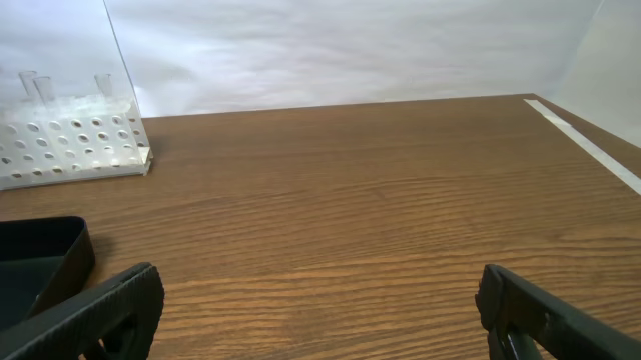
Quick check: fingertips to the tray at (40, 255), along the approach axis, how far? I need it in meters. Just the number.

0.132

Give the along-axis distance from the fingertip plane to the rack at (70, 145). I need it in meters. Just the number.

0.264

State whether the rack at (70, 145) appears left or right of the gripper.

left

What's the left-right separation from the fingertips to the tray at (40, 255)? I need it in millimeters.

273 left

